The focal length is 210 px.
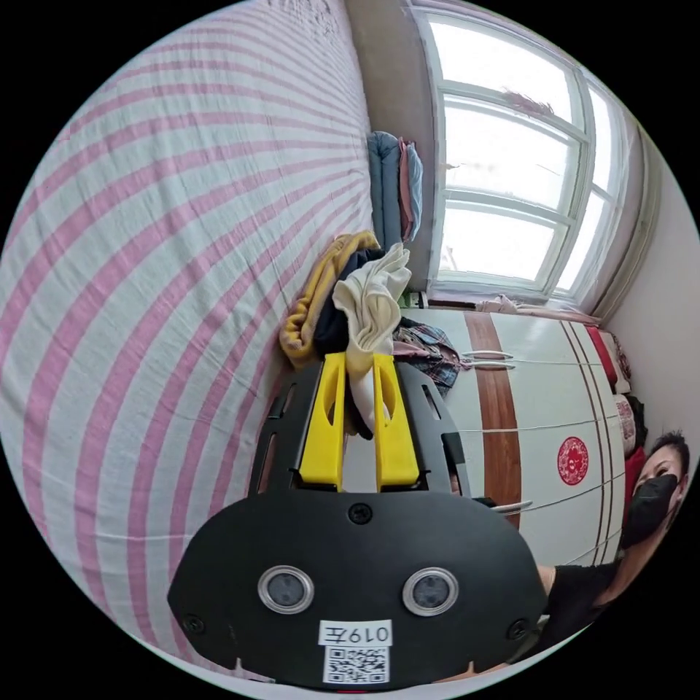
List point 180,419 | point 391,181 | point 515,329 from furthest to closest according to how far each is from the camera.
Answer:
point 515,329 > point 391,181 > point 180,419

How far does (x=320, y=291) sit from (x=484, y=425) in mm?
1022

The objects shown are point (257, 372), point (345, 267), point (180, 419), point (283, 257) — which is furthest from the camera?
point (345, 267)

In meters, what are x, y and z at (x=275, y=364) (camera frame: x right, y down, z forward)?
(-0.080, 0.011, 0.202)

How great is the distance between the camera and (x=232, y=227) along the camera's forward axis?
0.421 feet

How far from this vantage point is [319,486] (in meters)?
0.061

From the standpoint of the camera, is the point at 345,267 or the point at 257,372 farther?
the point at 345,267

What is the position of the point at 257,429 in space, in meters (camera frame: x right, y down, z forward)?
(-0.090, 0.071, 0.173)

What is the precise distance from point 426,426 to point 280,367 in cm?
17.4

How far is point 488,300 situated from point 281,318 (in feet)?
5.704

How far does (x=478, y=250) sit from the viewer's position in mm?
1448

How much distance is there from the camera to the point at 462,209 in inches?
45.93

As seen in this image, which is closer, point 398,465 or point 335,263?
point 398,465

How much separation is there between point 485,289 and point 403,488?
191.6 cm

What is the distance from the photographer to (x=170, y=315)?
0.298 ft

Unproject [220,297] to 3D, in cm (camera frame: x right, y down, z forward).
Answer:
(-9.8, -4.2, 12.9)

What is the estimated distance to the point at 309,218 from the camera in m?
0.250

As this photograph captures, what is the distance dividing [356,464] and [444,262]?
1.713m

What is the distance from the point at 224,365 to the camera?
0.453ft

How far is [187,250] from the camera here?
95 mm

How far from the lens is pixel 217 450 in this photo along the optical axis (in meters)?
0.124

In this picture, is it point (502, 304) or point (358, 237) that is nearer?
point (358, 237)

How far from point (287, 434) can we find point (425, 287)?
1.624 metres
